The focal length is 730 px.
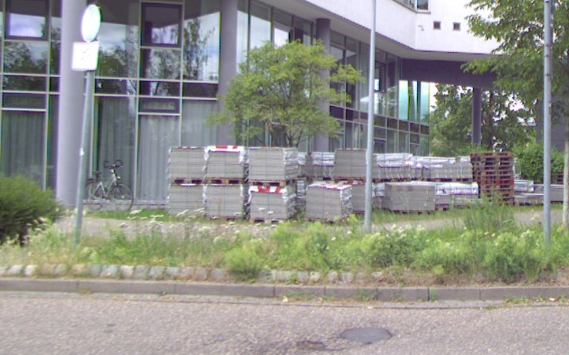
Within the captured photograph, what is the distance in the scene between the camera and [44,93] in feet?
73.4

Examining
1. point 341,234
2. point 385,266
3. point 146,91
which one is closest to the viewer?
point 385,266

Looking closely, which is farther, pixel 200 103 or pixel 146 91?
pixel 146 91

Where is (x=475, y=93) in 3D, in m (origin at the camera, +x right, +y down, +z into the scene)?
(10.45, -4.40, 38.98)

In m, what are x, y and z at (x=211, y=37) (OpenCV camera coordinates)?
(-2.18, -4.12, 22.84)

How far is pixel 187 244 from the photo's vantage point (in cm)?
825

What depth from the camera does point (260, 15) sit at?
2437cm

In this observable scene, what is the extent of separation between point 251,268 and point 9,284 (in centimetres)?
245

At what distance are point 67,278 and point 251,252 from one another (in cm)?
186

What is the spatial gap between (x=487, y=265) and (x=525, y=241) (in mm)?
1023

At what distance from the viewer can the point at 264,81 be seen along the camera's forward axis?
16.6 m

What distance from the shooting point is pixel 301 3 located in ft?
79.4

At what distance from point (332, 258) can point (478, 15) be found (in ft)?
20.3

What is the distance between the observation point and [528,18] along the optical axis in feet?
34.4

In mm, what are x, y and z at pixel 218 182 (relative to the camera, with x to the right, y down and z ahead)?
(-1410, 102, 16546)

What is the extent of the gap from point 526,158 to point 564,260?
63.4 feet

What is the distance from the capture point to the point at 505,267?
23.6 feet

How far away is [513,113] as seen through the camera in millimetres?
44098

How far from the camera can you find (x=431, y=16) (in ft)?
101

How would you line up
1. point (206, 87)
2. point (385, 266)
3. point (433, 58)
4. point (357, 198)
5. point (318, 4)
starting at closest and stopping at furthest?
point (385, 266) → point (357, 198) → point (206, 87) → point (318, 4) → point (433, 58)

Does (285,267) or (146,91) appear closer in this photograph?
(285,267)

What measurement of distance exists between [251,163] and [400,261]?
347 inches

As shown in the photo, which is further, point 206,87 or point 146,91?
point 146,91
